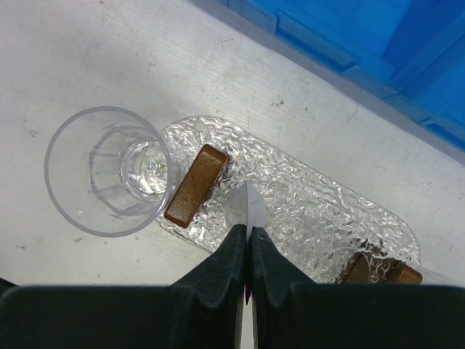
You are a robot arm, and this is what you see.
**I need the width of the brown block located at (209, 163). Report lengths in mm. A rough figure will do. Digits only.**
20

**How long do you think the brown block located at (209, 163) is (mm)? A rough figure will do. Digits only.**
58

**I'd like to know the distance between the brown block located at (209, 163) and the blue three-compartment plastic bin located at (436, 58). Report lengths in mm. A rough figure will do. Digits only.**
169

